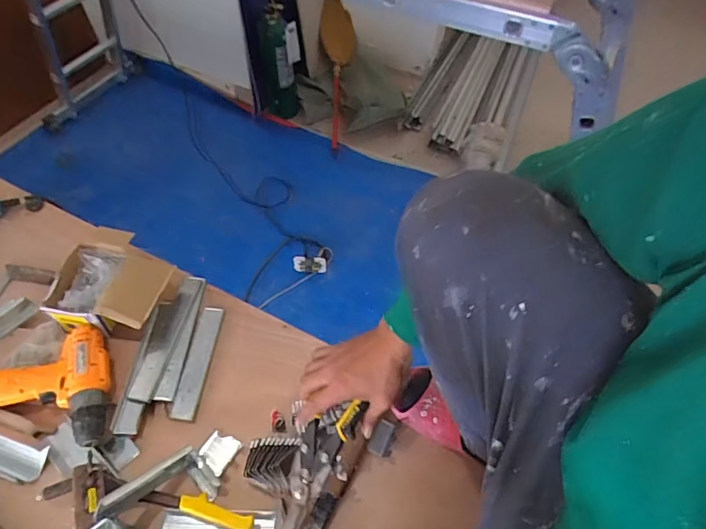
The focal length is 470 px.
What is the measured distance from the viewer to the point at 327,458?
23.42 inches

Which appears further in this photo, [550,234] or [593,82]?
[593,82]

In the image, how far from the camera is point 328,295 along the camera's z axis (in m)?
1.670

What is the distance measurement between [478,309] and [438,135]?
1794 mm

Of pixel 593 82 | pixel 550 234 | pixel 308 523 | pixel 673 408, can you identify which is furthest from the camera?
pixel 593 82

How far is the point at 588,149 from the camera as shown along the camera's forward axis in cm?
37.0

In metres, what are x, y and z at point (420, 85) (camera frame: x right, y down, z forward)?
(0.323, -0.849, 2.213)

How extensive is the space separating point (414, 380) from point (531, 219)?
1.510ft

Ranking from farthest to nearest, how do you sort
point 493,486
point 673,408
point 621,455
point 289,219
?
point 289,219 > point 493,486 > point 621,455 > point 673,408

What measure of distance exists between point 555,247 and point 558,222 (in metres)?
0.024

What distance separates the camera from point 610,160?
328 mm

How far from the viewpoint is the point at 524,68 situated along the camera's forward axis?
2.073 metres

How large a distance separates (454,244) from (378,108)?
1868 millimetres

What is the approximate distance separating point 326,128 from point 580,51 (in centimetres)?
150.0

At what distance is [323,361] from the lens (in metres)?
0.622

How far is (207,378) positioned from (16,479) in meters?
0.284

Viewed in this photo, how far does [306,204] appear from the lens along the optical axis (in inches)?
73.48

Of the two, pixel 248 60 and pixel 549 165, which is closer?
pixel 549 165

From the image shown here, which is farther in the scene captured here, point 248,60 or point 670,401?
point 248,60

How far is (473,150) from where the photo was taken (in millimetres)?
1877

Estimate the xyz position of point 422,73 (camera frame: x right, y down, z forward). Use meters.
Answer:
(0.324, -0.886, 2.163)

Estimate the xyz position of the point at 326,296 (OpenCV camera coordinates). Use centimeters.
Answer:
(-9.4, 11.7, 167.1)

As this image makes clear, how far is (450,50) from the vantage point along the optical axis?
2162mm
